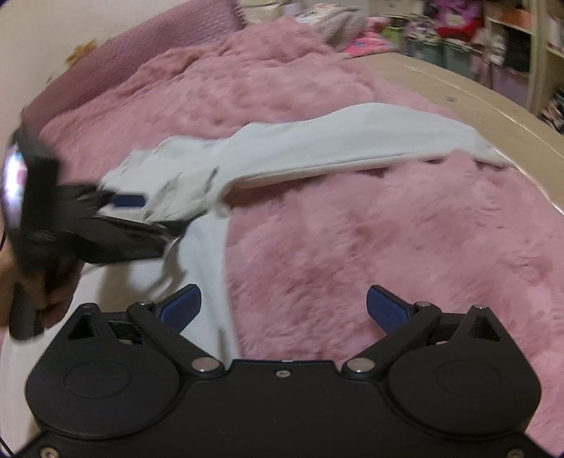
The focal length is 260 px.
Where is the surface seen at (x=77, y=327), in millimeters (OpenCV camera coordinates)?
(-71, 33, 64)

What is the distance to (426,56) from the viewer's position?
1.374 m

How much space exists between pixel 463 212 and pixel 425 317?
130mm

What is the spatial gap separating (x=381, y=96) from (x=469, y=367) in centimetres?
41.3

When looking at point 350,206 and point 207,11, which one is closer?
point 350,206

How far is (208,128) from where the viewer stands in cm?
43.6

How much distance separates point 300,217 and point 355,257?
0.062 m

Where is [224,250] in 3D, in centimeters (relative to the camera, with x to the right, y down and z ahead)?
(-5.0, 1.7, 21.1)

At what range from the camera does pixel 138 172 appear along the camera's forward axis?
15.07 inches

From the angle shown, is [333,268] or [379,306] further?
[333,268]

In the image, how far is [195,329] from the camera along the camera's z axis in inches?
6.45

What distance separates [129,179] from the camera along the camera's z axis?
0.373 m

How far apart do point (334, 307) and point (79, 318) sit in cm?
13.7

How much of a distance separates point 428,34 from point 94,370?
6.869ft

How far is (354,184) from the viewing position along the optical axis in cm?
22.1

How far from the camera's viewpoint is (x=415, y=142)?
0.241 metres

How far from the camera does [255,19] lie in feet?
4.884

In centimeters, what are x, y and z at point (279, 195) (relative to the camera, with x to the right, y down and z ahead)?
(-0.6, -3.2, 24.7)

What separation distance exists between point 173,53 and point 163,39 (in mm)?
487

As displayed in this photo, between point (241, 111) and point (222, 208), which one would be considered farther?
point (241, 111)

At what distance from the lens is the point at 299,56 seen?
733 millimetres

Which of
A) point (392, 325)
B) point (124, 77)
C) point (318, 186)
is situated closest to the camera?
point (392, 325)

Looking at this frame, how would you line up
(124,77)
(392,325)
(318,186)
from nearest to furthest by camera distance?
(392,325) → (318,186) → (124,77)
